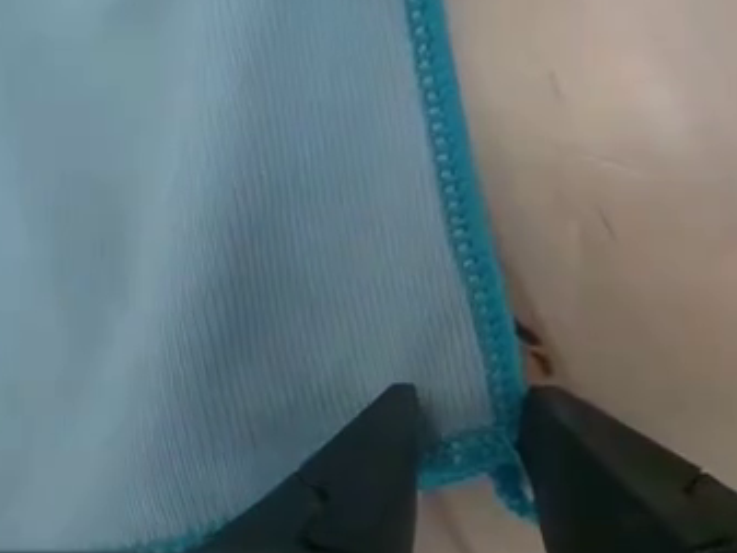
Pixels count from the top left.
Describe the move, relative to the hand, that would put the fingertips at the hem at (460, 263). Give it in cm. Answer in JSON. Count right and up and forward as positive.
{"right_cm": -0.3, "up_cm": 2.4, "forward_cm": 0.0}

